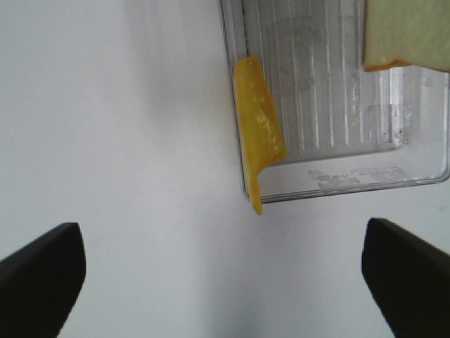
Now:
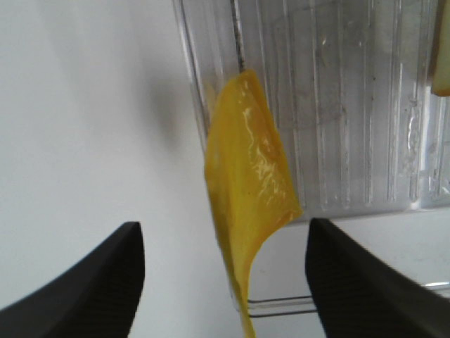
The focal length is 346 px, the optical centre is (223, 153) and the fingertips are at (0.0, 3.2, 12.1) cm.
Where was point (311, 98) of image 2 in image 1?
[292, 74]
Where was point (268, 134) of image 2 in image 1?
[265, 96]
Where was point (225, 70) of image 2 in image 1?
[238, 55]
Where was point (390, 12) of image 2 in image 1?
[336, 23]
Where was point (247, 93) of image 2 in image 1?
[251, 69]
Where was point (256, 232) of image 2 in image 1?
[258, 159]
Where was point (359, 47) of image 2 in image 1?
[319, 43]
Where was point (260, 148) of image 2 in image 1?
[260, 105]
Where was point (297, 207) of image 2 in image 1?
[284, 149]
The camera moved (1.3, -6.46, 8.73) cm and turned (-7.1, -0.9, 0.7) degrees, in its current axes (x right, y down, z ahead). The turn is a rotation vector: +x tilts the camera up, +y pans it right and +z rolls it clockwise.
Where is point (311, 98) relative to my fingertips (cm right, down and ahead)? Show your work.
Match in image 1: (292, 74)
Lens distortion: small
Without the rotation = (292, 74) rotated by (7.1, 0.9, -0.7) degrees = (299, 26)
Parallax in y = 26 - 98 = -72 px
Pixels from centre = 26 - 153 = -127 px
Depth = (focal length × move down - pixels from centre × move ahead) / parallax = (346 × (-6.46) - (-127) × 8.73) / (-72) = (-2235.16 - (-1108.71)) / (-72) = -1126.45 / (-72) = 15.6 cm
Right of the camera = (x - centre x) × depth / focal length = (311 - 223) × 15.6 / 346 = 4.0 cm
Down from the camera = (y - centre y) × depth / focal length = (98 - 153) × 15.6 / 346 = -2.5 cm
Offset = (right, down, depth) - fingertips = (4.0, -2.5, 15.6) - (0.0, 3.2, 12.1) = (4.0, -5.7, 3.5) cm
Would closing now pinch that exact spot? no
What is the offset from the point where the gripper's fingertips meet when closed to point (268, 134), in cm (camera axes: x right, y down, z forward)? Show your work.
Match in image 1: (265, 96)
Lens distortion: small
Without the rotation = (265, 96) rotated by (7.1, 0.9, -0.7) degrees = (271, 50)
Parallax in y = 50 - 134 = -84 px
Pixels from centre = 50 - 153 = -103 px
Depth = (focal length × move down - pixels from centre × move ahead) / parallax = (346 × (-6.46) - (-103) × 8.73) / (-84) = (-2235.16 - (-899.19)) / (-84) = -1335.97 / (-84) = 15.9 cm
Right of the camera = (x - centre x) × depth / focal length = (268 - 223) × 15.9 / 346 = 2.1 cm
Down from the camera = (y - centre y) × depth / focal length = (134 - 153) × 15.9 / 346 = -0.9 cm
Offset = (right, down, depth) - fingertips = (2.1, -0.9, 15.9) - (0.0, 3.2, 12.1) = (2.1, -4.1, 3.8) cm
Would closing now pinch that exact spot? no
